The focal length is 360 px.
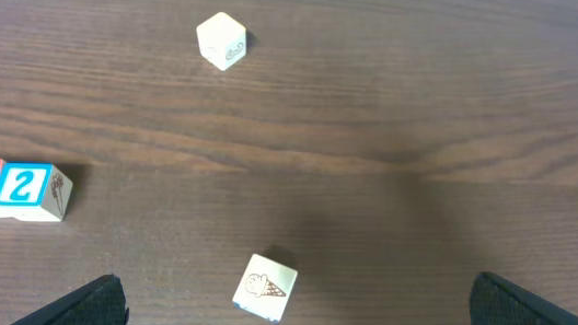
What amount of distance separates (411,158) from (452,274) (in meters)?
0.095

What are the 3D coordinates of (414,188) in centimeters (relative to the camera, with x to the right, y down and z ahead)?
(9.9, 2.1, 28.0)

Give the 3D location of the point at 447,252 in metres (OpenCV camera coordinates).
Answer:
(0.116, 0.066, 0.258)

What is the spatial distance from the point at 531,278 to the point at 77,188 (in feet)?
1.106

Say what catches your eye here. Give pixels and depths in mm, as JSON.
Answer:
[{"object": "ice-cream-picture cube", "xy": [264, 289], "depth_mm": 206}]

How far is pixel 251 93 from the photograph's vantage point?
30.8 cm

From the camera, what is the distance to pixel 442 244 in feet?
0.854

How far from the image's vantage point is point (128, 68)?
1.012 ft

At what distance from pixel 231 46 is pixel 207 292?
196 mm

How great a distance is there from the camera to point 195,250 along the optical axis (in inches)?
9.56

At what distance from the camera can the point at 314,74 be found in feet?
1.061

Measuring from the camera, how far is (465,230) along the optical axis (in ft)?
0.876

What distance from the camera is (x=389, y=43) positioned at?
35.1 cm

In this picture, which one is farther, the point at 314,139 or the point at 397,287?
the point at 314,139

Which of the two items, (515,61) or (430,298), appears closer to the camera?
(430,298)

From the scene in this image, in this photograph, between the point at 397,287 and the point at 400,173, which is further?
the point at 400,173

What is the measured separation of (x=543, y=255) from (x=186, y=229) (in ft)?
0.873

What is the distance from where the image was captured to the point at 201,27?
0.298 m
